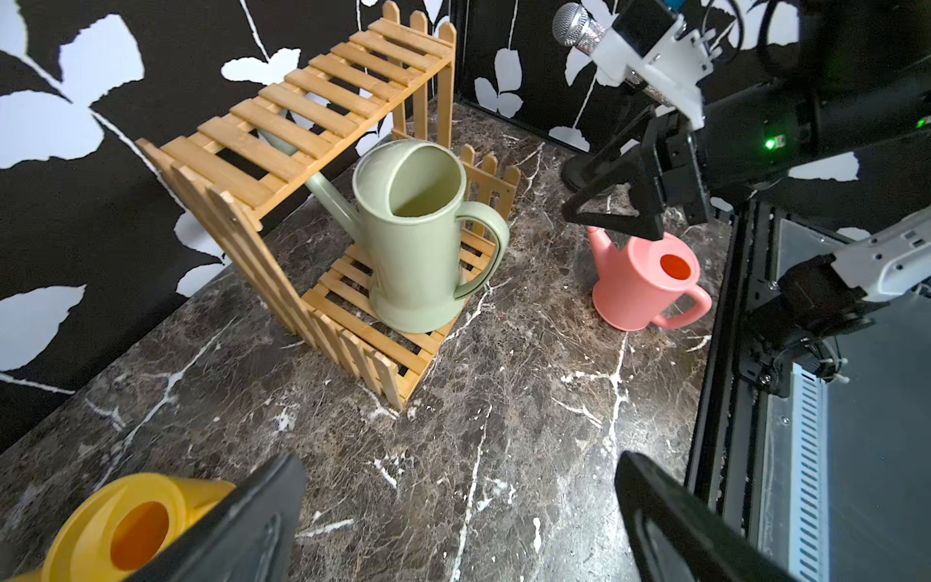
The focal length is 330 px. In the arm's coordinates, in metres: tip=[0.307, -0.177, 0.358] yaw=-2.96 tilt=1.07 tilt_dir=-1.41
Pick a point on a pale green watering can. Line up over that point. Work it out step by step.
Pale green watering can: pixel (409, 176)
Where the gripper would land: (448, 505)
Gap right in the picture: about -0.048 m
Gap up in the picture: about 0.285 m
Picture right, in the arm's axes = (cos(yaw), sin(yaw)) = (cos(-2.96), sin(-2.96)) = (-0.984, -0.181)
Picture up, in the arm's axes = (-sin(yaw), cos(yaw)) = (0.181, -0.984)
Move = gap right * picture right + gap up * picture up = -0.048 * (-0.984, -0.181) + 0.285 * (0.181, -0.984) = (0.099, -0.272) m
Target = tip + move = (0.307, -0.177) + (0.099, -0.272) = (0.406, -0.449) m
Distance to move = sqrt(0.099^2 + (-0.272)^2) = 0.289 m
Lined up before the move (within 0.02 m)? 0.289 >= 0.02, so no
